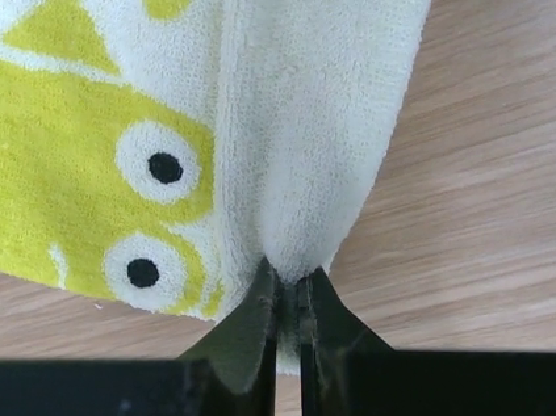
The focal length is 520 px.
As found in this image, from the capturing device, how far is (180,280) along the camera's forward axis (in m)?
0.159

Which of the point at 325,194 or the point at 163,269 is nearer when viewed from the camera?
the point at 325,194

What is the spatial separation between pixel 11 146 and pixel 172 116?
5.0cm

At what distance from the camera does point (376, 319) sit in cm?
16.1

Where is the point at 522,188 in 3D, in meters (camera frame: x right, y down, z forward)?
(0.066, -0.005, 0.136)

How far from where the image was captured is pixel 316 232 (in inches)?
5.13

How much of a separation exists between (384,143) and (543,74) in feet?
0.143

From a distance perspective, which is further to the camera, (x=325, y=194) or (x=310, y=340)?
(x=325, y=194)

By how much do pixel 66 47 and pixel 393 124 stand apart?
0.088m

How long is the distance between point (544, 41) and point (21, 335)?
0.198 metres

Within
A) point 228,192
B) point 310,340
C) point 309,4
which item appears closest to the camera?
point 310,340

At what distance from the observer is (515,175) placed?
0.135 meters

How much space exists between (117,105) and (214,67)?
30 mm

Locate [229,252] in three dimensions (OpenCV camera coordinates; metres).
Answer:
(-0.013, 0.012, 0.144)

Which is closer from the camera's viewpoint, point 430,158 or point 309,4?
point 309,4

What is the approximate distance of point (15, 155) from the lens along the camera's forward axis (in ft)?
0.501

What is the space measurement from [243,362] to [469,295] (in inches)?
3.75

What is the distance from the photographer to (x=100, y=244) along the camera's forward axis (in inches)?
6.27

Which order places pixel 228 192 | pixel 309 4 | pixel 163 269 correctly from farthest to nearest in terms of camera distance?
pixel 163 269 > pixel 228 192 > pixel 309 4

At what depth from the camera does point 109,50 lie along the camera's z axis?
13.7 centimetres

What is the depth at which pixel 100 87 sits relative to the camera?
141mm

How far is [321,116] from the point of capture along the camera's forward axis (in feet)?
0.403

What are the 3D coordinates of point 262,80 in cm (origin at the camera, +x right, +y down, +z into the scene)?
(-0.4, -3.1, 12.4)
